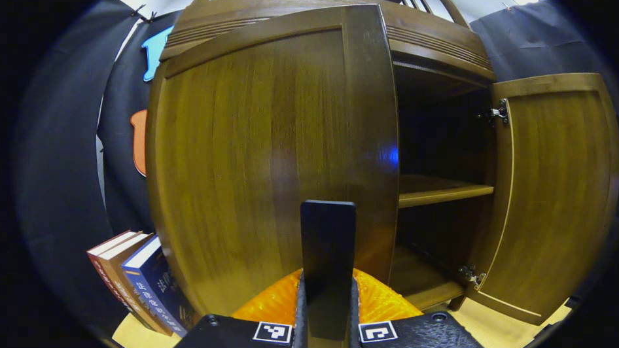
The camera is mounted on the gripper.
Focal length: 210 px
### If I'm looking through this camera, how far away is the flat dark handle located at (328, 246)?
103 millimeters from the camera.

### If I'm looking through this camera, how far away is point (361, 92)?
128 millimeters from the camera.

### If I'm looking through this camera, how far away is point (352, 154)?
136 millimeters from the camera.

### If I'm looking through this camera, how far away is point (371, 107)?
127 millimeters from the camera.

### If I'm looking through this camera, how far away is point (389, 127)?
125 millimeters from the camera.

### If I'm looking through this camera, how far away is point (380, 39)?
118 millimeters from the camera.

